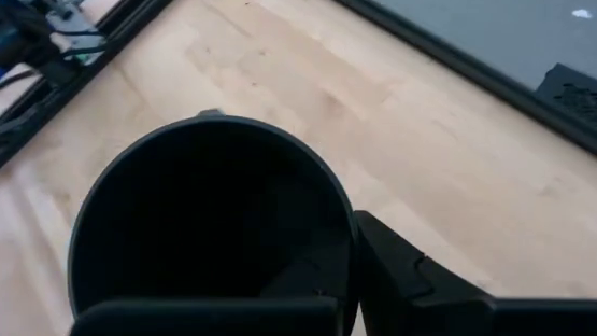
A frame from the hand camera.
(1) how far away is point (x=483, y=183) from the camera in this shot
A. 36.2 centimetres
B. 53.0 centimetres
C. 77.6 centimetres
Solution: A
(2) Next, the distance between point (x=452, y=130) and point (x=322, y=3).
A. 26.9 centimetres
B. 59.1 centimetres
Solution: A
(3) What's the depth of point (x=452, y=130) in this frame?
A. 39.0 centimetres
B. 26.9 centimetres
C. 18.6 centimetres
Solution: A
(4) Between point (x=110, y=269) and point (x=329, y=26), which is nearer the lens?
A. point (x=110, y=269)
B. point (x=329, y=26)
Solution: A
(5) From the camera, how far is point (x=322, y=3)?
A. 50.6 centimetres
B. 80.9 centimetres
Solution: A
